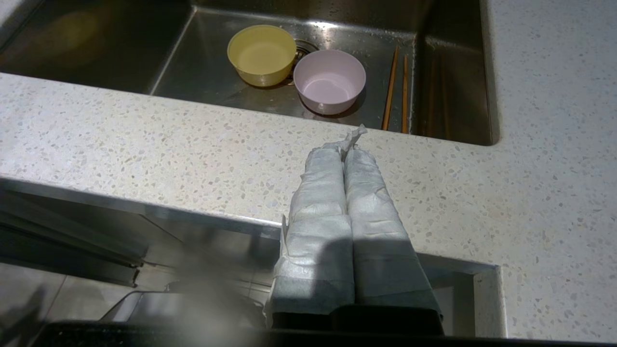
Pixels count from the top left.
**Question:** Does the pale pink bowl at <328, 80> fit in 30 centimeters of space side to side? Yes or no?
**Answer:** yes

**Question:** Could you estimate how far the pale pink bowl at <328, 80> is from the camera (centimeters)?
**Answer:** 55.4 centimeters

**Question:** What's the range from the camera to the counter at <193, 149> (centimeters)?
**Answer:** 26.2 centimeters

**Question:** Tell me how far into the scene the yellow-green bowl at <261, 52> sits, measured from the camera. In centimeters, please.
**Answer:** 56.7 centimeters

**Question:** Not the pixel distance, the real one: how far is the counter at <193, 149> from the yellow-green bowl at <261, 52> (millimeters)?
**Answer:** 366 millimeters

